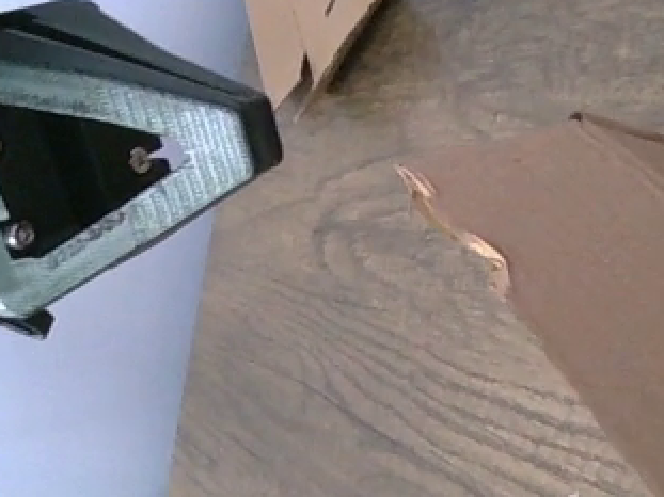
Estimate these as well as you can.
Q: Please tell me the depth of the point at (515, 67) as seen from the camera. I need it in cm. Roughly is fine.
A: 39 centimetres
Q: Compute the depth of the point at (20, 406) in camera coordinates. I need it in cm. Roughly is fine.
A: 74 centimetres
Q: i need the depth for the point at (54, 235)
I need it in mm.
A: 204 millimetres
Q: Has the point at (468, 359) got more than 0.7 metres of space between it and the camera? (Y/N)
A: N
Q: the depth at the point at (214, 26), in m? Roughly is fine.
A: 0.79 metres
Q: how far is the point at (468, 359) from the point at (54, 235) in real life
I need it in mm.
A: 232 millimetres
